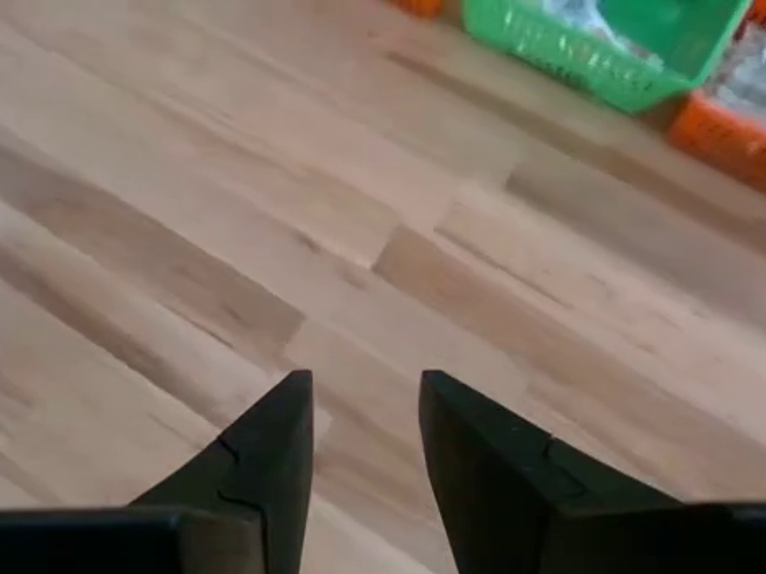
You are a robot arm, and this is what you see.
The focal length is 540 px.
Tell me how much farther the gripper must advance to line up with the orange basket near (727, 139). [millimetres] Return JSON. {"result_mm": 223}
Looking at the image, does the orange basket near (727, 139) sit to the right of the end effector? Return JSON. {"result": true}
